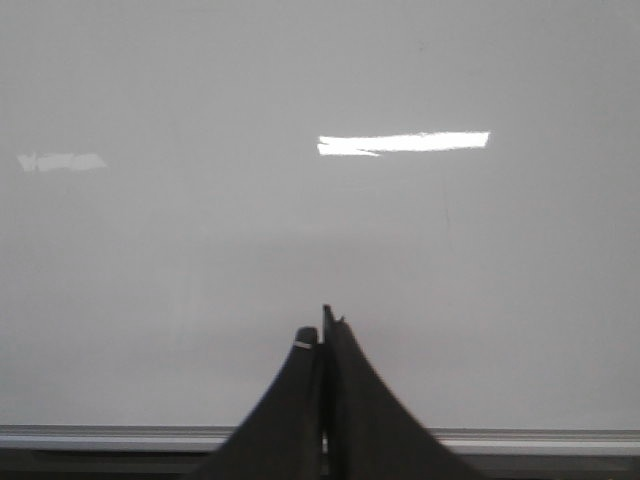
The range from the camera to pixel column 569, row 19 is 326 millimetres.
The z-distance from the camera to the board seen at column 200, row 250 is 357 millimetres.
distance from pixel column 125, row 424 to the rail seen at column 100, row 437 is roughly 21 millimetres
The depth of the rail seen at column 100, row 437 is 380 millimetres.
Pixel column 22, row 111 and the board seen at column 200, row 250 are 163 millimetres apart.
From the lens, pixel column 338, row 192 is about 345 millimetres away.
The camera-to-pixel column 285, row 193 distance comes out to 348 millimetres.
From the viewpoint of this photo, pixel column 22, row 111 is 359 millimetres away.
